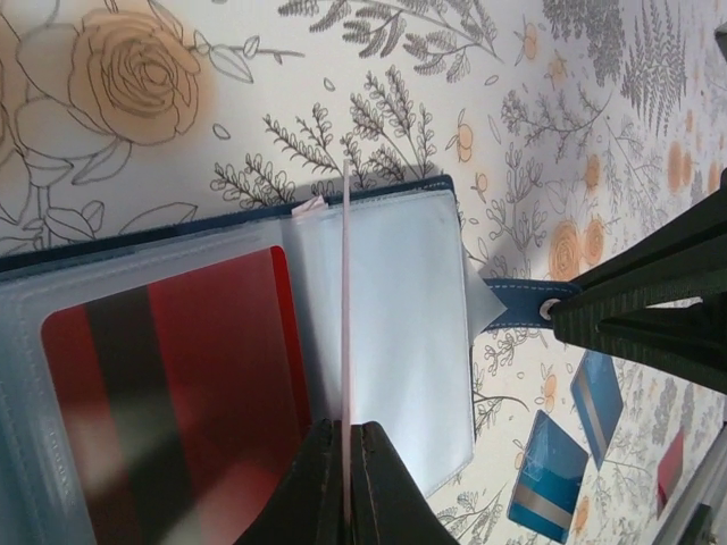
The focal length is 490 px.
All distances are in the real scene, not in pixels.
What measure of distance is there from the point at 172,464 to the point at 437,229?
9.7 centimetres

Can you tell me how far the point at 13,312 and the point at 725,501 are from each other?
83.4 cm

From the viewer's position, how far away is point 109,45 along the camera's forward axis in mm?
93

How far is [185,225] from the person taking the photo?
0.106 metres

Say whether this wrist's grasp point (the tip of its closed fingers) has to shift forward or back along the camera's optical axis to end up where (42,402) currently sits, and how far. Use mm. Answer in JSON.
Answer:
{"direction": "back", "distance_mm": 19}

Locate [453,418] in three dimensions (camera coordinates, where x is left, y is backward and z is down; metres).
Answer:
(-0.030, -0.165, 0.049)

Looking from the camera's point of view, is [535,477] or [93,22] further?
[535,477]

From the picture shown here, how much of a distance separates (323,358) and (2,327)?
6.8 cm

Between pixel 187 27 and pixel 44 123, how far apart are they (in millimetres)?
37

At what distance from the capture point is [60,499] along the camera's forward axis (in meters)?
0.080

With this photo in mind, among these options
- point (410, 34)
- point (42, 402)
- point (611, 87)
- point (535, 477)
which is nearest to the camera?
point (42, 402)

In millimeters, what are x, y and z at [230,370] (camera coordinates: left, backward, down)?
(28, -100, 20)

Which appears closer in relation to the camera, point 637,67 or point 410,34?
point 410,34

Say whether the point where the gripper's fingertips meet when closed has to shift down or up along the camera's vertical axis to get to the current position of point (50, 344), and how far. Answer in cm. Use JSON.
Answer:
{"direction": "up", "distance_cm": 2.2}

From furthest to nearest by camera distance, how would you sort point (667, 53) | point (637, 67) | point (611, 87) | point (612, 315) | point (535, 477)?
point (667, 53)
point (637, 67)
point (611, 87)
point (535, 477)
point (612, 315)

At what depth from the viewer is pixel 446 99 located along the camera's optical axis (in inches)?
6.83

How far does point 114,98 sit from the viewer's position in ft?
0.309

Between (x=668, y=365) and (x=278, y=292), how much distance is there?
153 mm

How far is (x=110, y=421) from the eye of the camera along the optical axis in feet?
0.275

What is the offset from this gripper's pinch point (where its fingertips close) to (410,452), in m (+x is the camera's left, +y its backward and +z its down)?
(-0.017, -0.056, 0.021)

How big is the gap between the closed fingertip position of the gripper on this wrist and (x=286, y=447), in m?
0.024

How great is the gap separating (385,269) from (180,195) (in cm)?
5.8

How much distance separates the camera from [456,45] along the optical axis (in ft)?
0.577

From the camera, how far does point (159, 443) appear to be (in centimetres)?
9.1

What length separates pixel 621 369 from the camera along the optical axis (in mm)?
337

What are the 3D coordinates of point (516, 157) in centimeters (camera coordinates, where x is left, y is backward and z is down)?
(-6.5, -21.2, -4.9)

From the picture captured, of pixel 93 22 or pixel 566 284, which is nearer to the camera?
pixel 93 22
